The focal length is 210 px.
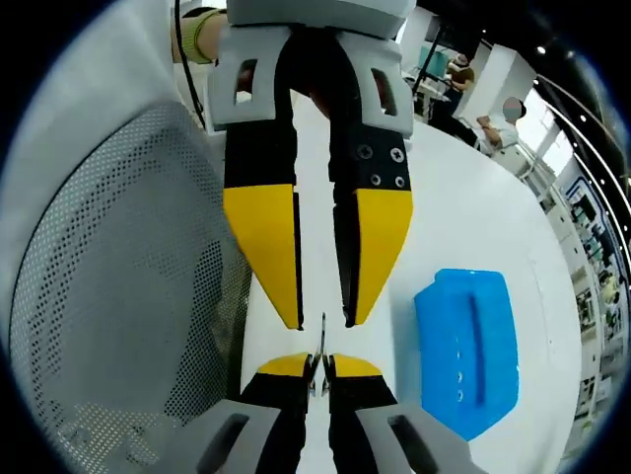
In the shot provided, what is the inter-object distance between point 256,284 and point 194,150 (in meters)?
0.132

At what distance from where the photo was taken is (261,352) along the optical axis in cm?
15.7

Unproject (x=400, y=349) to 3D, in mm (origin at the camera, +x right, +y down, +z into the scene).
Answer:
(80, 94, 176)

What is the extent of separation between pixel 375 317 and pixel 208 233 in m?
0.171

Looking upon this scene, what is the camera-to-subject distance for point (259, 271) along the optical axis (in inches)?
2.40

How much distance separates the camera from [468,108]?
2261 mm

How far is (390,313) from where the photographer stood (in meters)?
0.193

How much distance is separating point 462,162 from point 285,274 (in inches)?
23.38

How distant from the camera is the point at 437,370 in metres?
0.142

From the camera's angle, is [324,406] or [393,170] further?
[324,406]

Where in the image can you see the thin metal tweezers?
[323,336]

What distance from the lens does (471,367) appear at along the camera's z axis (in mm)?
166

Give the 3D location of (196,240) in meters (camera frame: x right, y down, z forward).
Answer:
(-0.099, -0.010, 0.150)

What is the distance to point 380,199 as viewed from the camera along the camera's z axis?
2.46 inches

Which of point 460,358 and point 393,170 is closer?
point 393,170

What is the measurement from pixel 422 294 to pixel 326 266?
10.2cm

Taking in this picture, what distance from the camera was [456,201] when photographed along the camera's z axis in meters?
0.313

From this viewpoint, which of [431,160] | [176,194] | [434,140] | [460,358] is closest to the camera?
[176,194]
